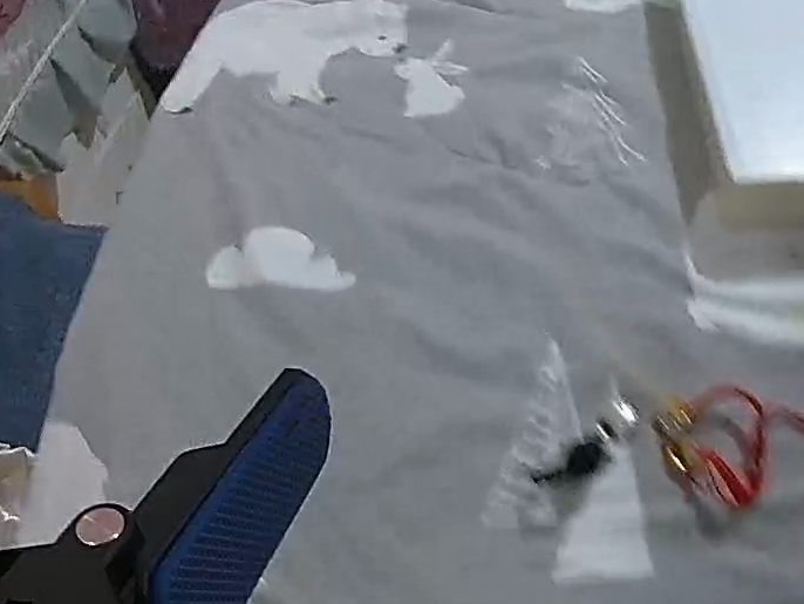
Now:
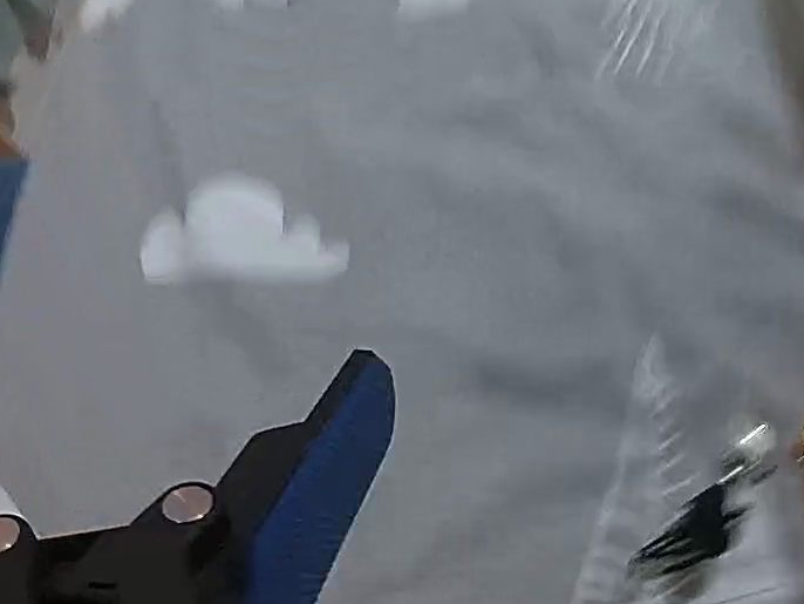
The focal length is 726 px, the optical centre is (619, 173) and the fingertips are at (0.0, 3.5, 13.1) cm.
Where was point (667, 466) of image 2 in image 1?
[558, 425]
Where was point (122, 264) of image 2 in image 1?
[193, 278]
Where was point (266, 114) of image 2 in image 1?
[303, 184]
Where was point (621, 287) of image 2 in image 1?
[538, 305]
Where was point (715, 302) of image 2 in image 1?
[605, 317]
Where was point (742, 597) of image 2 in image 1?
[606, 521]
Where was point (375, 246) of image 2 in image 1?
[372, 272]
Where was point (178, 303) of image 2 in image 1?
[231, 304]
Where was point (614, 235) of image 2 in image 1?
[538, 270]
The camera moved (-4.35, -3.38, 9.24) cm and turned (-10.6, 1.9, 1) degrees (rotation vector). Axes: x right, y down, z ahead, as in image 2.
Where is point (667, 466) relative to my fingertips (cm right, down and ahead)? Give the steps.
Match in image 1: (558, 425)
Lens distortion: large, but it has little effect on this depth
With the camera's turn undone = (558, 425) rotated by (10.6, -1.9, -1) degrees = (540, 284)
Parallax in y = 284 - 466 = -182 px
Pixels from centre = 284 - 173 = 111 px
Depth = (focal length × move down - pixels from centre × move ahead) / parallax = (726 × (-3.38) - 111 × 9.24) / (-182) = (-2453.88 - 1025.64) / (-182) = -3479.52 / (-182) = 19.1 cm
Right of the camera ≈ 1.3 cm
Down from the camera ≈ 8.2 cm
From the fingertips = (right, down, depth) - fingertips = (1.3, 8.2, 19.1) - (0.0, 3.5, 13.1) = (1.3, 4.7, 6.0) cm
If I closed now, would that point be between the fingertips? no
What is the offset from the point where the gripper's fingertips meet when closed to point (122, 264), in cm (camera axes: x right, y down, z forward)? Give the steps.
Match in image 1: (193, 278)
Lens distortion: large, but it has little effect on this depth
With the camera's turn undone = (193, 278) rotated by (10.6, -1.9, -1) degrees = (165, 151)
Parallax in y = 151 - 264 = -113 px
Pixels from centre = 151 - 173 = -22 px
Depth = (focal length × move down - pixels from centre × move ahead) / parallax = (726 × (-3.38) - (-22) × 9.24) / (-113) = (-2453.88 - (-203.28)) / (-113) = -2250.6 / (-113) = 19.9 cm
Right of the camera ≈ -16.6 cm
Down from the camera ≈ 3.0 cm
From the fingertips = (right, down, depth) - fingertips = (-16.6, 3.0, 19.9) - (0.0, 3.5, 13.1) = (-16.6, -0.5, 6.8) cm
If I closed now, would that point be between the fingertips? no
